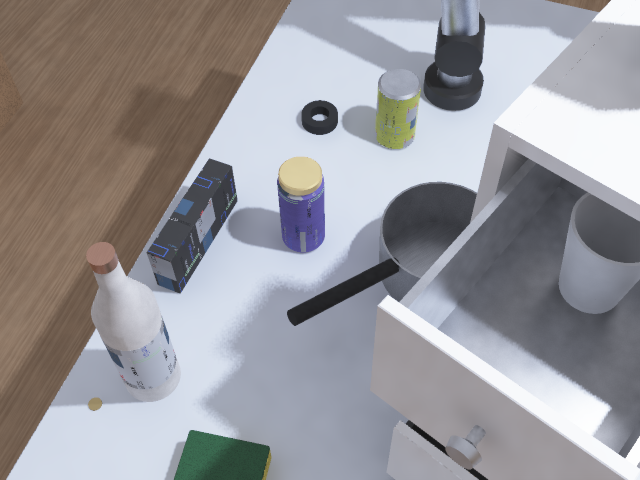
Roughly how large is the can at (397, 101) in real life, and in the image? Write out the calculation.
Real span ≈ 12.9 cm
Edge pixels: (393, 148), (401, 69)
Apparent span = √((401 - 393)² + (148 - 69)²) = 79 px
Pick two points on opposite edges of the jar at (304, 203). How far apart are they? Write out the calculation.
Real span ≈ 6.2 cm
Edge pixels: (279, 205), (324, 203)
Apparent span = √((324 - 279)² + (205 - 203)²) = 45 px
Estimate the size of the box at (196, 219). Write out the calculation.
Real span ≈ 20.0 cm
Edge pixels: (157, 283), (229, 165)
Apparent span = √((229 - 157)² + (283 - 165)²) = 138 px
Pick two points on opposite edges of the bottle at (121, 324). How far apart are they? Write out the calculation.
Real span ≈ 7.3 cm
Edge pixels: (100, 335), (158, 306)
Apparent span = √((158 - 100)² + (335 - 306)²) = 65 px
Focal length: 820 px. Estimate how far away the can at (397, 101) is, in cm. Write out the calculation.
Depth = focal length · real span / apparent span = 820 · 12.9 / 79 = 133.9 cm
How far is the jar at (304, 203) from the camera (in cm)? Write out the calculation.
Depth = focal length · real span / apparent span = 820 · 6.2 / 45 = 113.0 cm
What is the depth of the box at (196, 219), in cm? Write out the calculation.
Depth = focal length · real span / apparent span = 820 · 20.0 / 138 = 118.8 cm
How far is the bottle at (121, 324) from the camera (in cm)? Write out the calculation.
Depth = focal length · real span / apparent span = 820 · 7.3 / 65 = 92.1 cm
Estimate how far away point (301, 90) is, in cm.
140.7
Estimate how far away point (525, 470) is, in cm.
60.4
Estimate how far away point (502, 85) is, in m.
1.41
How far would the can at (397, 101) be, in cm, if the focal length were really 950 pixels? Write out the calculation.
Depth = focal length · real span / apparent span = 950 · 12.9 / 79 = 155.1 cm
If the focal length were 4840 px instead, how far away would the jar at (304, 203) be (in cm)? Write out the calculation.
Depth = focal length · real span / apparent span = 4840 · 6.2 / 45 = 666.8 cm
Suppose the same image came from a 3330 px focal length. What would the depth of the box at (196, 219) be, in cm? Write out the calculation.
Depth = focal length · real span / apparent span = 3330 · 20.0 / 138 = 482.6 cm
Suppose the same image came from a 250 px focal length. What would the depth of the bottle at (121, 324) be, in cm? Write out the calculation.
Depth = focal length · real span / apparent span = 250 · 7.3 / 65 = 28.1 cm
